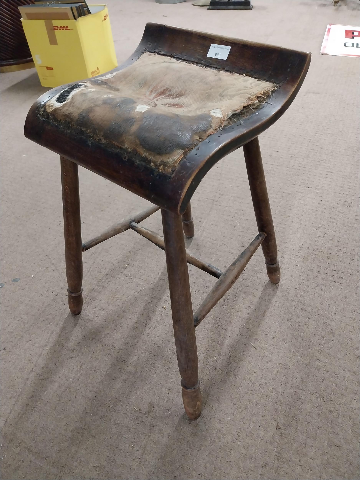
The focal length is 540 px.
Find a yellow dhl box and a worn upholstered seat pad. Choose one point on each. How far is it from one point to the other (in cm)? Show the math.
Yellow dhl box: pixel (71, 47), depth ~ 194.9 cm
Worn upholstered seat pad: pixel (155, 106), depth ~ 82.6 cm
Difference in the image plane ~ 60.8 cm
Depth difference = 194.9 - 82.6 = 112.3 cm
Straight-line distance = sqrt(difference in the image plane**2 + depth difference**2) = sqrt(60.8**2 + 112.3**2) = 127.7 cm
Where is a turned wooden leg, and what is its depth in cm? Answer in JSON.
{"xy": [181, 312], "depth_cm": 85.1}
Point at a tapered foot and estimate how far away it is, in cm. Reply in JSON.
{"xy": [192, 401], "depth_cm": 94.4}
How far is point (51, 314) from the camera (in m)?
1.178
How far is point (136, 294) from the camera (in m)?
1.216
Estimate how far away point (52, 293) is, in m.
1.225
